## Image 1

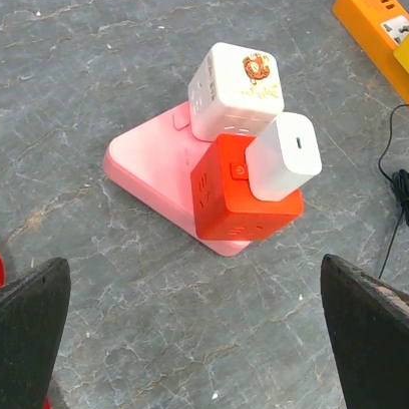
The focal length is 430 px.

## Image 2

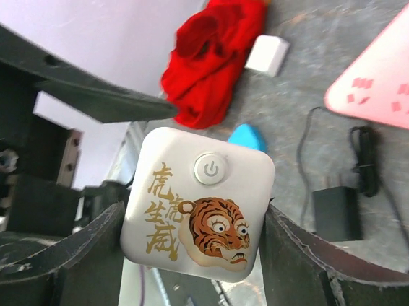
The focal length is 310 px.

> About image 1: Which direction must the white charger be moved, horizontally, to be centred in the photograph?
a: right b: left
b
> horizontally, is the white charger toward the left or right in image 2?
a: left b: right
b
